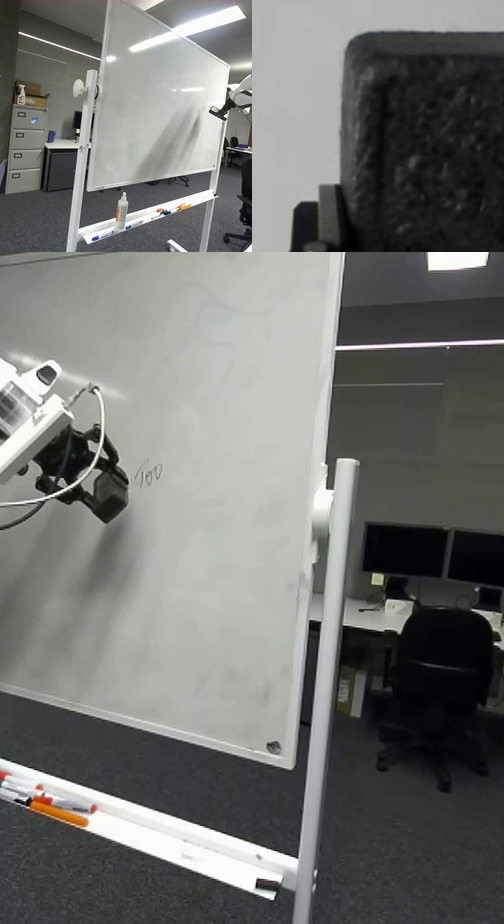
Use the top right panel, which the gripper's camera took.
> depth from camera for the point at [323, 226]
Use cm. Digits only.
13.4
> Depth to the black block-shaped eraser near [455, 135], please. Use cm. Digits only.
14.2
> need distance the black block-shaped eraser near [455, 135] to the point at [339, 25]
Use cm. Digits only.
22.5
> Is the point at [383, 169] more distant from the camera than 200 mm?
no
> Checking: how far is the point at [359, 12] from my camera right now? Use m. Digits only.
0.363
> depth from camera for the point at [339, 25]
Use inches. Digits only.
13.9
